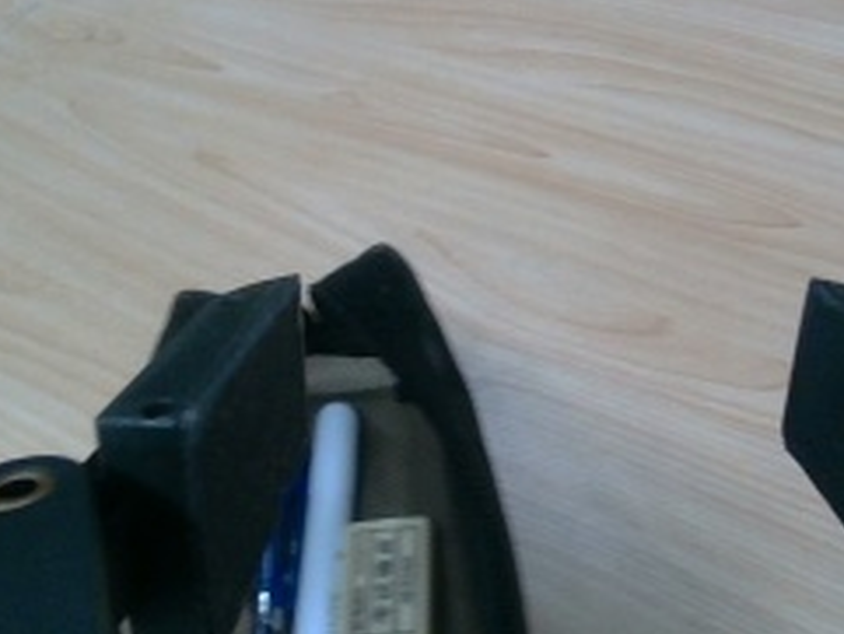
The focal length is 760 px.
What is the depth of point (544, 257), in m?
0.273
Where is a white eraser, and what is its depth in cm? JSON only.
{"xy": [386, 544], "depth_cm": 20.9}
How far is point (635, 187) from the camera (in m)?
0.290
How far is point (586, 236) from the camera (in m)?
0.277
